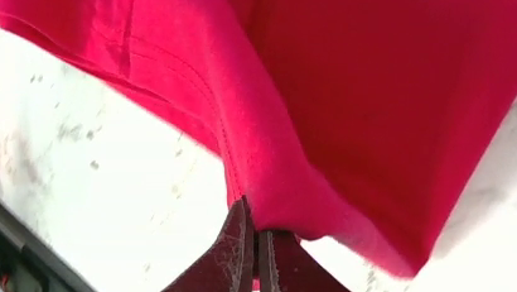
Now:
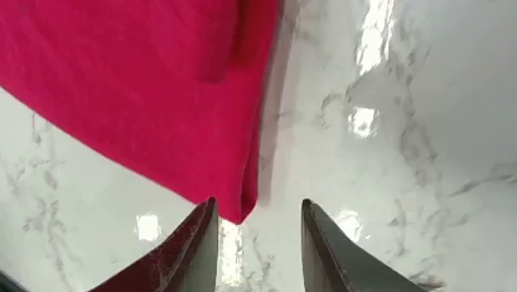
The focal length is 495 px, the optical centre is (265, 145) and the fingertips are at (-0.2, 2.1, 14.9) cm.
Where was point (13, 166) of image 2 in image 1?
[131, 168]
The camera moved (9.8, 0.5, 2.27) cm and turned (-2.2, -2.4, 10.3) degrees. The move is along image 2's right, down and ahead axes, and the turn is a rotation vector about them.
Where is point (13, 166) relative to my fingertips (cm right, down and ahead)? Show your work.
In image 1: (131, 168)
Lens distortion: small
With the camera's turn undone = (131, 168) rotated by (2.2, 2.4, -10.3) degrees = (158, 170)
Disparity in x = 158 − 13 = 145 px
Pixels from centre = 158 − 265 = -107 px
Depth = (focal length × move right − pixels from centre × move ahead) / disparity = (495 × 9.8 − (-107) × 2.27) / 145 = (4851 − (-242.89)) / 145 = 5093.89 / 145 = 35.1 cm
Right of the camera = (x − centre x) × depth / focal length = (13 − 265) × 35.1 / 495 = -17.9 cm
Down from the camera = (y − centre y) × depth / focal length = (166 − 145) × 35.1 / 495 = 1.5 cm
Offset = (right, down, depth) − fingertips = (-17.9, 1.5, 35.1) − (-0.2, 2.1, 14.9) = (-17.7, -0.6, 20.2) cm
Between the fingers? no
